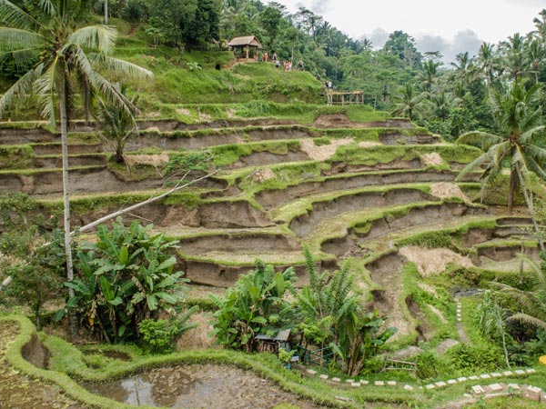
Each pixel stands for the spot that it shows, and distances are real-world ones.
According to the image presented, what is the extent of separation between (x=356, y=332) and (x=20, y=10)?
43.0 ft

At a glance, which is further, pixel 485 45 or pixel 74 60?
pixel 485 45

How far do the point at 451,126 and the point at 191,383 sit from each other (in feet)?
141

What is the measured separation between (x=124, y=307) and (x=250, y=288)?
4.51m

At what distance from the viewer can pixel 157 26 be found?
42106 millimetres

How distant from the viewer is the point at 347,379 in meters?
11.7

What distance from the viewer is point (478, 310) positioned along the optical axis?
18.8 m

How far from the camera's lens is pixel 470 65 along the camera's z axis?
56786 millimetres

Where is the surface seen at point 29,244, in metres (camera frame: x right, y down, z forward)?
(-7.58, 1.27, 14.67)

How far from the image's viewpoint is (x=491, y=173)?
2737cm

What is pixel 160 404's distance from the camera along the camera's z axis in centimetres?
1040

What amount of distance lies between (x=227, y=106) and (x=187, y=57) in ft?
27.4

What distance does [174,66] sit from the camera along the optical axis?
40658mm

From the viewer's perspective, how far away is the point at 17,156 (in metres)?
25.8

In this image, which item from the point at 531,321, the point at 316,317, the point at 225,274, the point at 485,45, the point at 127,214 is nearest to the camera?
the point at 316,317

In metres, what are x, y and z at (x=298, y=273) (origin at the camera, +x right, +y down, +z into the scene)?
(1.12, 3.02, 19.75)

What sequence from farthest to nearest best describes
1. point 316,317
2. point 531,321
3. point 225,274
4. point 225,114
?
1. point 225,114
2. point 225,274
3. point 531,321
4. point 316,317

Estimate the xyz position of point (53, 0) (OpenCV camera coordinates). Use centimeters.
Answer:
(-629, -587, 1343)

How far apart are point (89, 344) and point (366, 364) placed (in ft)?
27.7

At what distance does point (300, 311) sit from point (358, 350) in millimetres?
2142

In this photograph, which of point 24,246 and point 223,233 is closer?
point 24,246

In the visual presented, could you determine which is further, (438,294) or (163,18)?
(163,18)

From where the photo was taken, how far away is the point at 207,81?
41.1m
